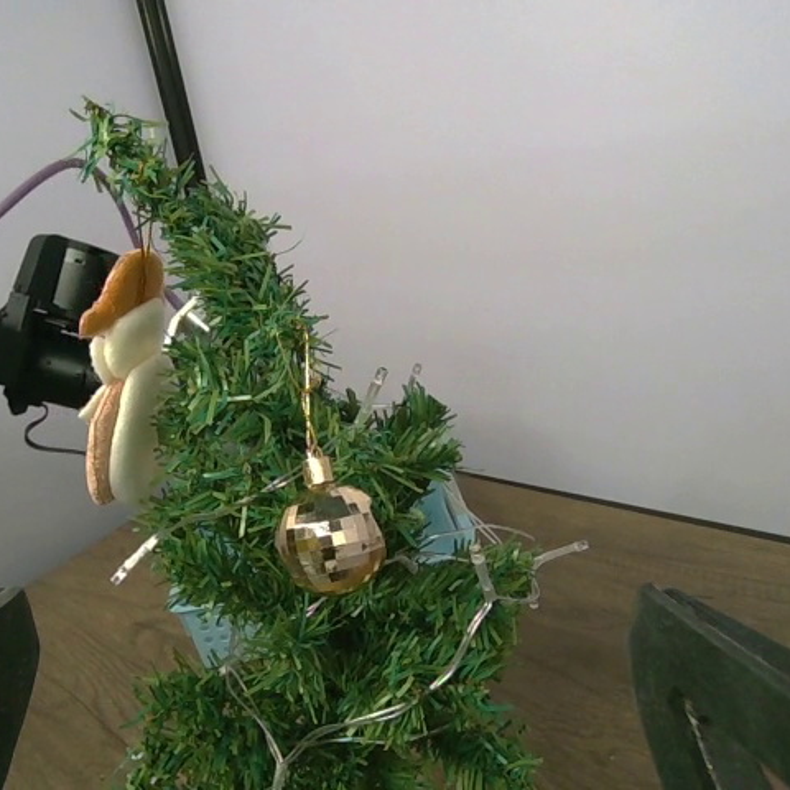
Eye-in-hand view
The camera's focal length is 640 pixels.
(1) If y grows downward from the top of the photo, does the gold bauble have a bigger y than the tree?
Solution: no
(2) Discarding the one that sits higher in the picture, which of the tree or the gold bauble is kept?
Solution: the tree
